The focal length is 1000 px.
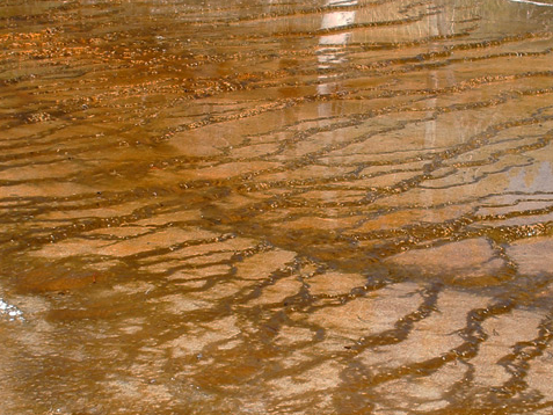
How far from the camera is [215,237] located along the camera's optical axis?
12.2ft

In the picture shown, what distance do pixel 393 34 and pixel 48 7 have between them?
2.86 m

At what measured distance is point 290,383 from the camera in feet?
8.98

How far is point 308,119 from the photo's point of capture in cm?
520

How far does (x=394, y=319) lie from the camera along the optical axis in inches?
123

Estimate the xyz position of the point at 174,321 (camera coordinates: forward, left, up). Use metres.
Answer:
(3.07, 0.31, -0.35)

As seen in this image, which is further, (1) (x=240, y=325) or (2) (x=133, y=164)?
(2) (x=133, y=164)

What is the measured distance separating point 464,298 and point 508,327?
8.9 inches

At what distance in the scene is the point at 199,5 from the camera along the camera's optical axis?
27.8 feet

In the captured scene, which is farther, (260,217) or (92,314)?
(260,217)

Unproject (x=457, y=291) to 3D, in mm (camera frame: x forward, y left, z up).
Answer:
(3338, -606, -282)

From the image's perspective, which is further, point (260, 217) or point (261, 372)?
point (260, 217)

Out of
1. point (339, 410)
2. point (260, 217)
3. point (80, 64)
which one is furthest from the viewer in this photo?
point (80, 64)

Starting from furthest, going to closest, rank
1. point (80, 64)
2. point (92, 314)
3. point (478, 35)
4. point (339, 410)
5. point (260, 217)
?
point (478, 35), point (80, 64), point (260, 217), point (92, 314), point (339, 410)

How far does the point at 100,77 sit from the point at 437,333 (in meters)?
3.50

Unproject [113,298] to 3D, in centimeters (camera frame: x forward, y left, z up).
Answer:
(322, 53, -29)

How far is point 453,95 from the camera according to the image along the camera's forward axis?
5744 millimetres

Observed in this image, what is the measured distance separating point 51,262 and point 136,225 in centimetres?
44

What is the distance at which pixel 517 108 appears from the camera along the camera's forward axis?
5.51m

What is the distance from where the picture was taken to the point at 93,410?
2.60 metres

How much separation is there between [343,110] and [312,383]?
283 centimetres

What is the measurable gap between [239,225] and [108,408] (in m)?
1.34

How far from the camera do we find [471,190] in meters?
4.27
